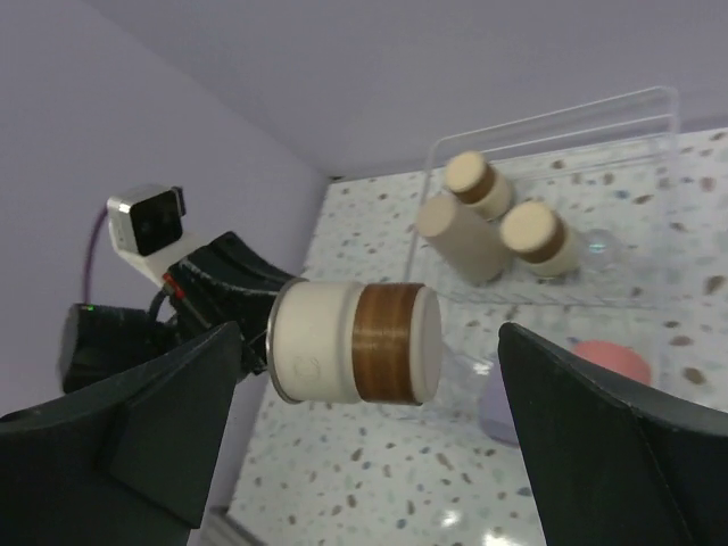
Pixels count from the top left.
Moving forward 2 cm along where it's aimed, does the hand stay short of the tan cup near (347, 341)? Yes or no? yes
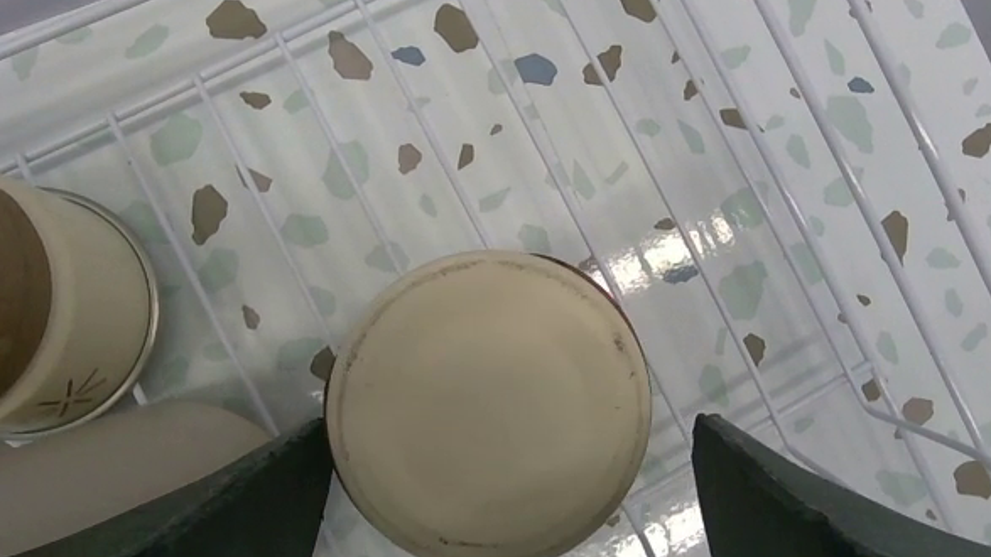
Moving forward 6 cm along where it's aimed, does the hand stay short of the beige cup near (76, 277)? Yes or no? no
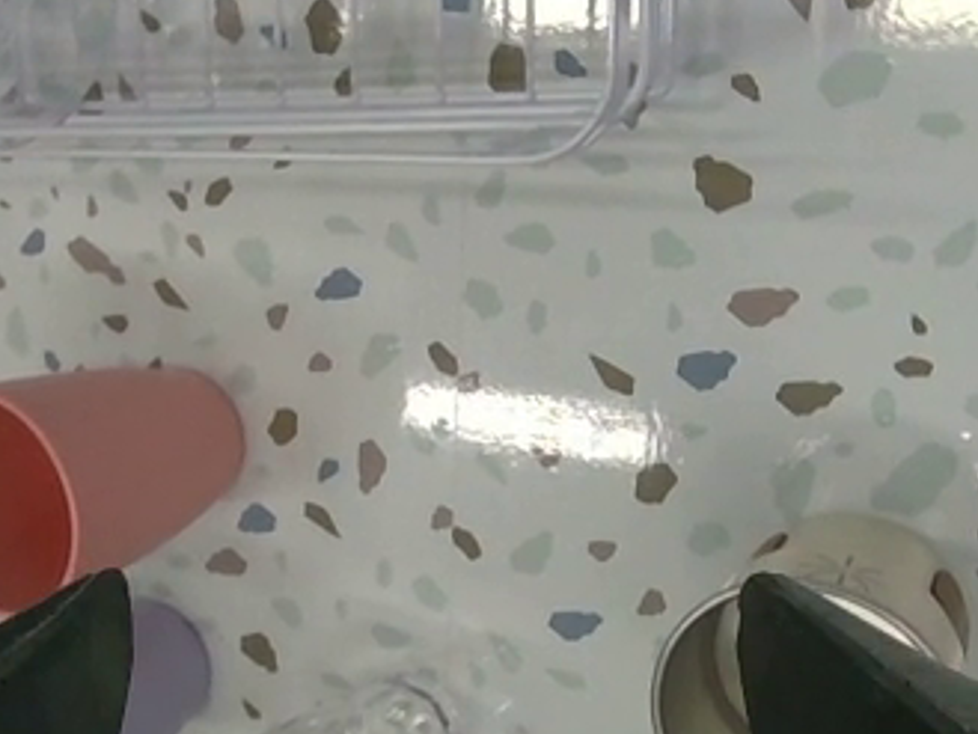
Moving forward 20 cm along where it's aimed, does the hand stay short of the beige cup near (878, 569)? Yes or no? no
